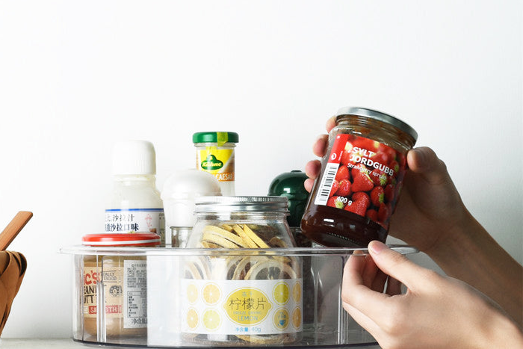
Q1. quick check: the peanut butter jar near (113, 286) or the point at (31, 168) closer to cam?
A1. peanut butter jar near (113, 286)

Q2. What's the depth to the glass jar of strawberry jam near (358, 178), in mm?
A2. 905

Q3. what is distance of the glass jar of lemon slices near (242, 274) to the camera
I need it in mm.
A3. 907

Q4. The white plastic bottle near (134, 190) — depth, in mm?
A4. 1033

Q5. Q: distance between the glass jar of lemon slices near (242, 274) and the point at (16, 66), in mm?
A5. 439

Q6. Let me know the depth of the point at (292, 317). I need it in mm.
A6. 921

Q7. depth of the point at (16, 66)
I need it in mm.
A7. 1200

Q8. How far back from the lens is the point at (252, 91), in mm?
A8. 1194

